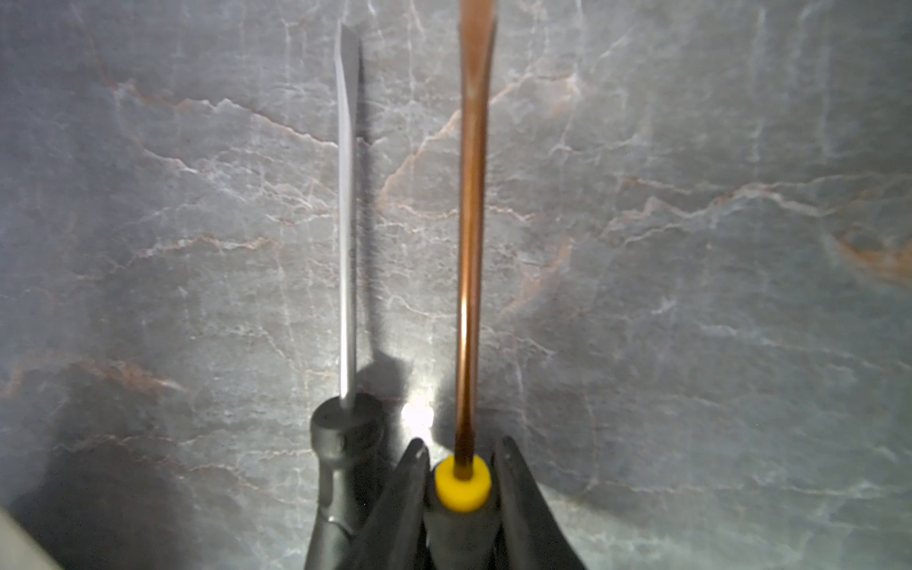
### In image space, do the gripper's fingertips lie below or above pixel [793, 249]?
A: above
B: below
B

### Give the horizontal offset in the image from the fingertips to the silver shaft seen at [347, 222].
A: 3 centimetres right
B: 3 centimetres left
B

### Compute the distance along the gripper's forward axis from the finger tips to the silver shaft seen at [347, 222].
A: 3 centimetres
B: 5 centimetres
A

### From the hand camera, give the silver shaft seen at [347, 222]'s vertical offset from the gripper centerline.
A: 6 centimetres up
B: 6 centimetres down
A

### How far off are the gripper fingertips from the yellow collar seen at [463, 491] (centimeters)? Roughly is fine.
2 centimetres

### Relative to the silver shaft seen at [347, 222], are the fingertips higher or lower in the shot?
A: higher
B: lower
B

